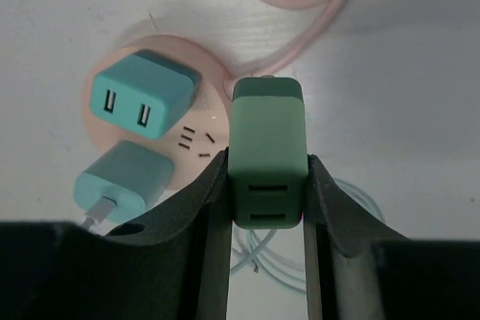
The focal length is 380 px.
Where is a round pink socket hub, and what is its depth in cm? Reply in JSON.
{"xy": [209, 129], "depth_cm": 23.6}
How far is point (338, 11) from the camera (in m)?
0.224
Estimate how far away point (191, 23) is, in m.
0.239
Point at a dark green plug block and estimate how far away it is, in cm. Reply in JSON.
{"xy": [266, 125], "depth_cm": 12.8}
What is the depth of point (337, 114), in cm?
25.0
